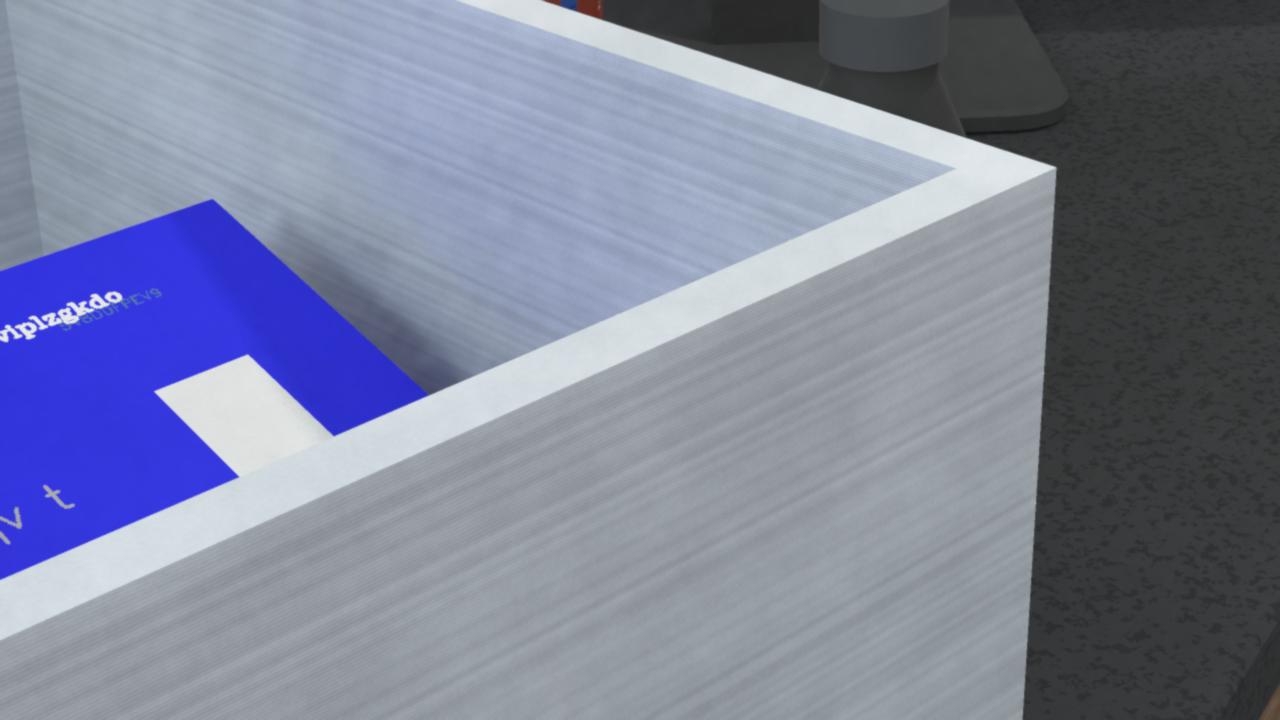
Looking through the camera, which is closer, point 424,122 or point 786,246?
point 786,246

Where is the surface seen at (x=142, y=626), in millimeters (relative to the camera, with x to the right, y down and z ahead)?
(-70, 37, 330)

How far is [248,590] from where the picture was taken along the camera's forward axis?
0.342 m

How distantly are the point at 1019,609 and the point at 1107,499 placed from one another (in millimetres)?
187

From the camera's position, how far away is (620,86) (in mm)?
518

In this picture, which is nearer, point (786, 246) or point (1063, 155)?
point (786, 246)

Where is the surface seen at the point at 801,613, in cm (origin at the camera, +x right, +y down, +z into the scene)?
(3.0, 4.8, 44.0)

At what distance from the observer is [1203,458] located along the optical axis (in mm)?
693

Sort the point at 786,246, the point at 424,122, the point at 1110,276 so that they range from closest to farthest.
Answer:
the point at 786,246 < the point at 424,122 < the point at 1110,276

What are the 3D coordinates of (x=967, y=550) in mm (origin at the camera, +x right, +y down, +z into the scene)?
(66, 38, 474)

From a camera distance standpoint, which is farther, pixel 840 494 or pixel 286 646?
pixel 840 494

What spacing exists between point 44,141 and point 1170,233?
1.281 feet

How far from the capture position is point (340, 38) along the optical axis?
59.3cm

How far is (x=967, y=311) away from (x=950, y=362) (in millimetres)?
10

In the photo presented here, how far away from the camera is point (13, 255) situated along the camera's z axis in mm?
750

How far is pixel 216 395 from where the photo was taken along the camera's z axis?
1.801 ft

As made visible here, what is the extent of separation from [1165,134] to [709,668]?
1.815 feet

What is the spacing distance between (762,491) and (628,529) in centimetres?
3.3

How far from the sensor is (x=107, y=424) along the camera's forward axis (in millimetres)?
535

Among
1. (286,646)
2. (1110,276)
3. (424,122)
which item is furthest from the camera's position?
(1110,276)

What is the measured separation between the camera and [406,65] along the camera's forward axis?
1.888 ft

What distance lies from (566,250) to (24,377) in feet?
0.422

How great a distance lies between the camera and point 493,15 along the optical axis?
1.783 feet
